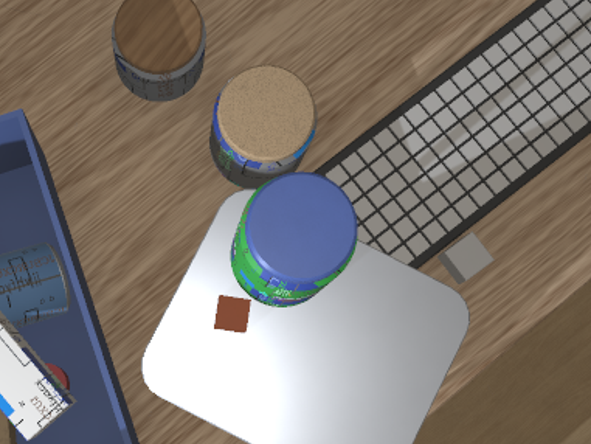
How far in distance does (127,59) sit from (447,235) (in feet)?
1.097

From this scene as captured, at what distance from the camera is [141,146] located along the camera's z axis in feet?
3.631

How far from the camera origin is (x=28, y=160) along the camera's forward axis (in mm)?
1075

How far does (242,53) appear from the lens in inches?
44.53

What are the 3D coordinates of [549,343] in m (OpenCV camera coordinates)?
(0.430, 0.207, 2.057)

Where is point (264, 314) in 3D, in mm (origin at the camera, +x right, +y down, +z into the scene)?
(-21, 63, 805)

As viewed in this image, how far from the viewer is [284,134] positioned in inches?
39.18

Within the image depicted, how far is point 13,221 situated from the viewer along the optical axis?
3.543 feet

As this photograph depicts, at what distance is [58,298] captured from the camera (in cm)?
100.4

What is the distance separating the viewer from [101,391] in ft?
3.488

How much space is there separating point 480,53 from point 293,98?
9.02 inches

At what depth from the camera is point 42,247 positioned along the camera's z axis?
1.014 meters

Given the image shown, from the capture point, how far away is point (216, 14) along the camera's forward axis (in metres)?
1.135

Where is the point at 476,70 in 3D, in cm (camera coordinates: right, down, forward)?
(16.9, -14.1, 113.4)
